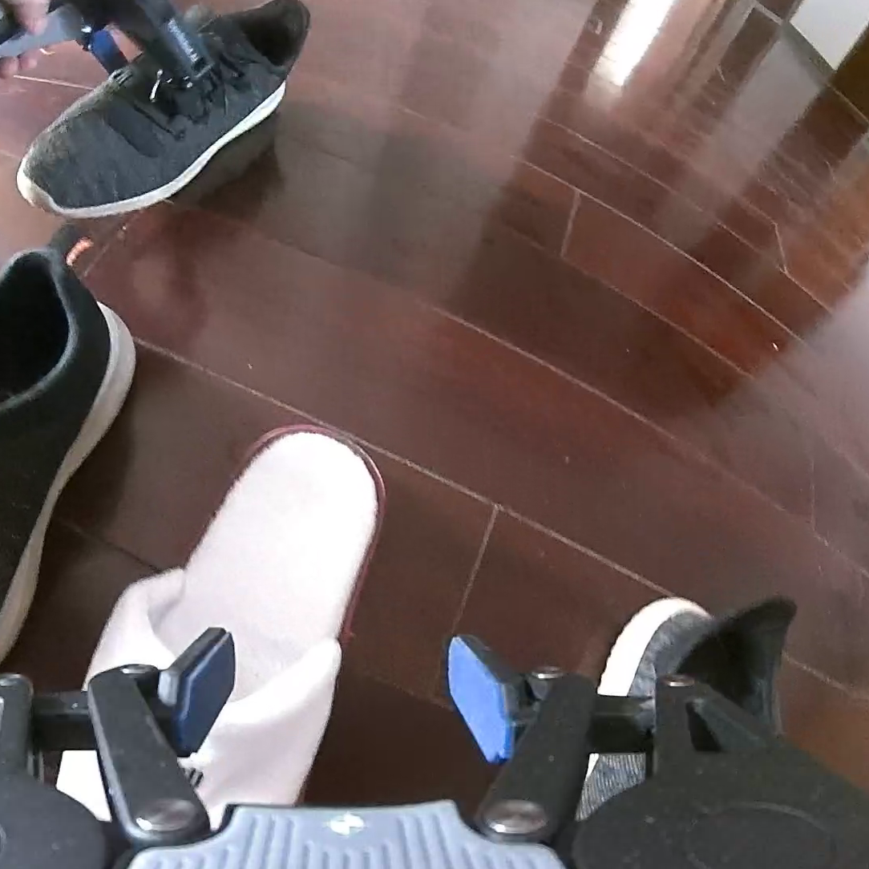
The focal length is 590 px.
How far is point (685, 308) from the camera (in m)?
0.45
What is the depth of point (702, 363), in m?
0.43
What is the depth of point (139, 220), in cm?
38.5
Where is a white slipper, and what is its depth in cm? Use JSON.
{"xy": [288, 543], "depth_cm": 29.7}
